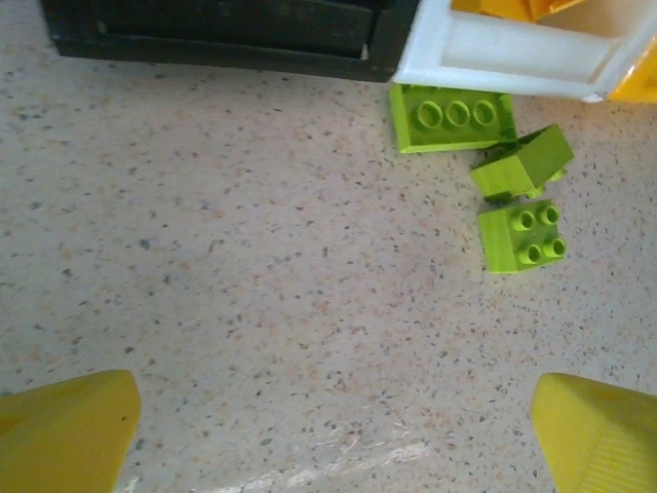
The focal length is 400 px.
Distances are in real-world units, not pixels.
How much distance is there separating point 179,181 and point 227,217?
2.3 cm

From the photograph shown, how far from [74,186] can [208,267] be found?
57 millimetres

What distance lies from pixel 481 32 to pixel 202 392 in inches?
7.14

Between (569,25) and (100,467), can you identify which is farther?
(569,25)

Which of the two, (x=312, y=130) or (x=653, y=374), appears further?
(x=653, y=374)

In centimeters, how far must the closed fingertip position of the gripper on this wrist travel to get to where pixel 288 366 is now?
7.8

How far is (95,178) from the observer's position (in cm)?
14.9

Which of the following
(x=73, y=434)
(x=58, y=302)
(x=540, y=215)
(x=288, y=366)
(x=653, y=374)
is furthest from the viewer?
(x=653, y=374)

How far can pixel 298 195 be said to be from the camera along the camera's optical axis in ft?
0.572

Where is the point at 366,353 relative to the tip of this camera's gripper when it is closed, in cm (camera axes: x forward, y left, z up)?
(8.6, -1.6, -1.4)

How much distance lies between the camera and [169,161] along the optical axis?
0.518 feet

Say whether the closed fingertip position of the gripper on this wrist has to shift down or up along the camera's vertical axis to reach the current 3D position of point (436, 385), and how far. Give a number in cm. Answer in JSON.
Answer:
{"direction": "down", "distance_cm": 3.2}

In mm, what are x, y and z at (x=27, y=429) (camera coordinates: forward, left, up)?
(64, 49, -30)

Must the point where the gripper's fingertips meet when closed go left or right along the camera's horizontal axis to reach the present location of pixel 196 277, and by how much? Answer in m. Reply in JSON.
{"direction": "left", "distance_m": 0.053}

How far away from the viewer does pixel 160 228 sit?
0.509 ft

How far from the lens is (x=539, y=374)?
21.1 cm

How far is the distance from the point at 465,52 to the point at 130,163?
0.461 feet

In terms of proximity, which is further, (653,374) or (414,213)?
(653,374)

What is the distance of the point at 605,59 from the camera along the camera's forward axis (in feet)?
0.604

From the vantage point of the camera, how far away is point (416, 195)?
0.194 metres

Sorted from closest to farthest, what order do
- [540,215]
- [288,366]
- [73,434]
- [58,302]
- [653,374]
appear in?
[73,434] < [58,302] < [288,366] < [540,215] < [653,374]

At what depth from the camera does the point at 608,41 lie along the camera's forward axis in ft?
0.592

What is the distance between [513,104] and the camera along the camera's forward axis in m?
0.219

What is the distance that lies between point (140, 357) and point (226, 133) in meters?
0.095

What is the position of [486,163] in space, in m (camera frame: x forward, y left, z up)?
(0.198, -0.078, 0.041)

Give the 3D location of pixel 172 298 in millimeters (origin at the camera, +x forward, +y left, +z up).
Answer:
(155, 60, -20)

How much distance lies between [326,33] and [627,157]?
0.215 metres
